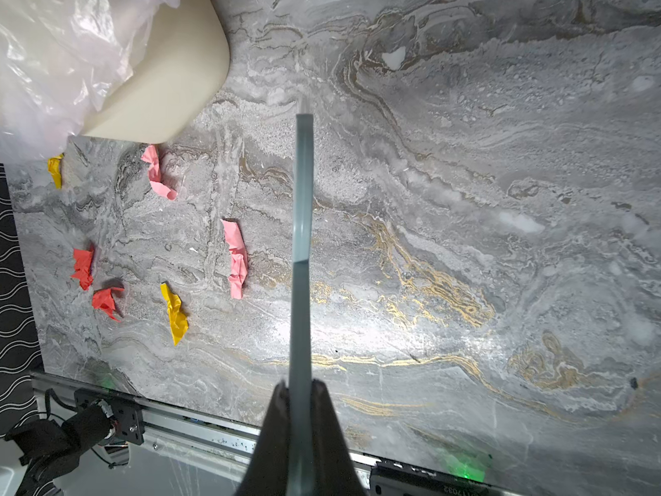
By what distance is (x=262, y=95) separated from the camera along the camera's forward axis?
31.5 cm

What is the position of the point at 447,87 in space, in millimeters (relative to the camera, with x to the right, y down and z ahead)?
(103, -136, 261)

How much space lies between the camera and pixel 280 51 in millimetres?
302

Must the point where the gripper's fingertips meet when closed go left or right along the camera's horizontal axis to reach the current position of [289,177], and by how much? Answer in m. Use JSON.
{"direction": "left", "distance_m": 0.038}

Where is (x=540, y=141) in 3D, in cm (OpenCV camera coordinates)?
(16.9, -8.2, 24.8)

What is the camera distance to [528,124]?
0.25 m

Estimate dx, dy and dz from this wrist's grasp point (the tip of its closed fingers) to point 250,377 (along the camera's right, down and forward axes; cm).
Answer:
(-10.2, 12.1, 28.6)

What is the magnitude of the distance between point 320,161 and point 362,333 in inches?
7.30

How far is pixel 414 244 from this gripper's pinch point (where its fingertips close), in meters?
0.22

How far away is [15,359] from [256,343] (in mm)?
680

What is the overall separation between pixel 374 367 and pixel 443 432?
0.09 meters

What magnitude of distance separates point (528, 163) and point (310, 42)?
0.774 feet

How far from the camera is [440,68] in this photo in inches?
10.24

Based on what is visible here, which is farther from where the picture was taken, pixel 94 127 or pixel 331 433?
pixel 94 127

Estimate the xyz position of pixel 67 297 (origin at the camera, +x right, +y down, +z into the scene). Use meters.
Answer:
(-0.532, 0.095, 0.504)

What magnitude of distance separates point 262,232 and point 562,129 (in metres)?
0.30

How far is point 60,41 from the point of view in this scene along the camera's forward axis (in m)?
0.14

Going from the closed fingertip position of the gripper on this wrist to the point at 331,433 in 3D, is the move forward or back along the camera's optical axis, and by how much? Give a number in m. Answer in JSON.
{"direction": "back", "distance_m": 0.023}

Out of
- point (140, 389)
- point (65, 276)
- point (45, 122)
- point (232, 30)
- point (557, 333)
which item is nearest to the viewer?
point (45, 122)

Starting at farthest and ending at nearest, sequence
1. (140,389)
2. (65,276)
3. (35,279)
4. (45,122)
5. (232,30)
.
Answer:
1. (35,279)
2. (65,276)
3. (140,389)
4. (232,30)
5. (45,122)

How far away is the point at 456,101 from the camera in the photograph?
260mm

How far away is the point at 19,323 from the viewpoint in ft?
1.91

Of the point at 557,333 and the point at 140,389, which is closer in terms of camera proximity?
the point at 557,333

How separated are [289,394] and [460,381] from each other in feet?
0.87

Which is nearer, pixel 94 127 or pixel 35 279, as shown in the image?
pixel 94 127

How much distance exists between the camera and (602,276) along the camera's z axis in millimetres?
250

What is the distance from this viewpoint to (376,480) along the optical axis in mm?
334
